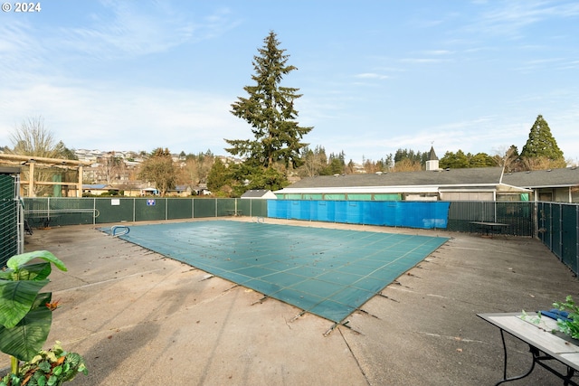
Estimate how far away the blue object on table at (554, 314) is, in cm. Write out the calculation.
Edges: (539, 311), (568, 319)
Real size ~ 31.2 cm
Size in pixels = sqrt((568 - 539)**2 + (319 - 311)**2) = 30 px
Focal length ~ 270 px
Distance from the camera = focal length * real size / size in pixels = 270 * 31.2 / 30 = 280.8 cm
